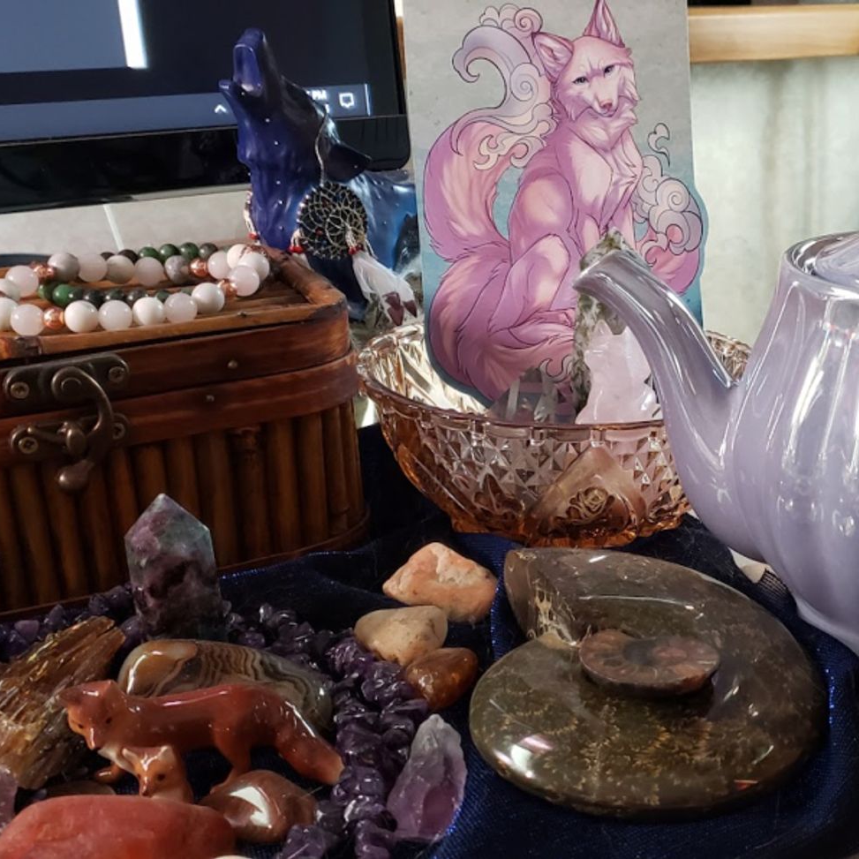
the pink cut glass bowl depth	20.9 inches
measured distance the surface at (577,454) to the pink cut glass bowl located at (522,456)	0.7 inches
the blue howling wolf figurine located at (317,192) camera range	25.4 inches
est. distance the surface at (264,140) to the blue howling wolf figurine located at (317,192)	1.6 inches
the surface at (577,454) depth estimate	20.9 inches
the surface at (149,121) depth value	23.2 inches
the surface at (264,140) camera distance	24.0 inches
